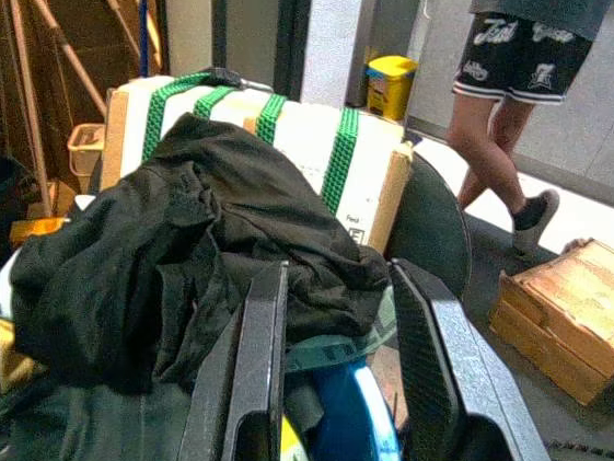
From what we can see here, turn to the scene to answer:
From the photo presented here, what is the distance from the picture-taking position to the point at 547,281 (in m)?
1.032

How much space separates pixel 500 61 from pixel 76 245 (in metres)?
1.023

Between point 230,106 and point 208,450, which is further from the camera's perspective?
point 230,106

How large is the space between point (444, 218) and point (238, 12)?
61.7 cm

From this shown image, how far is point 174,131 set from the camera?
335 millimetres

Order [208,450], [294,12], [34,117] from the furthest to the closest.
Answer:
[34,117] → [294,12] → [208,450]

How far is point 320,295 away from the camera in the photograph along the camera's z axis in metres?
0.244

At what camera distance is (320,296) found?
244mm

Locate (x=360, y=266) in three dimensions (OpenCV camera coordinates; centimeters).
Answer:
(3.1, 2.1, 26.0)

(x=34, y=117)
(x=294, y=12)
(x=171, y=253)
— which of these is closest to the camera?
(x=171, y=253)

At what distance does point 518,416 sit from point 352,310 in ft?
0.602

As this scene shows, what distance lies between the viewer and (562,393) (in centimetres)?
99.6

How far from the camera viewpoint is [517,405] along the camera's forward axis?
0.069 metres

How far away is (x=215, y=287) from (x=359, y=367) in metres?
0.116

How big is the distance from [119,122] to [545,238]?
137.9 centimetres

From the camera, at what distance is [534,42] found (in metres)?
0.974

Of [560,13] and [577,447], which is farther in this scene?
[560,13]

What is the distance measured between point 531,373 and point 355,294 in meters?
0.956

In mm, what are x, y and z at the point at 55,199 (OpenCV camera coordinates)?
(-858, -105, 1473)

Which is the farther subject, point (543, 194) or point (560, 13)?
point (543, 194)

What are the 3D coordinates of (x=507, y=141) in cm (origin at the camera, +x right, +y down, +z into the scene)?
(53.2, -23.7, 117.8)

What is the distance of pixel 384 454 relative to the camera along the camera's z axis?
251mm

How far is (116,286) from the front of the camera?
250 millimetres
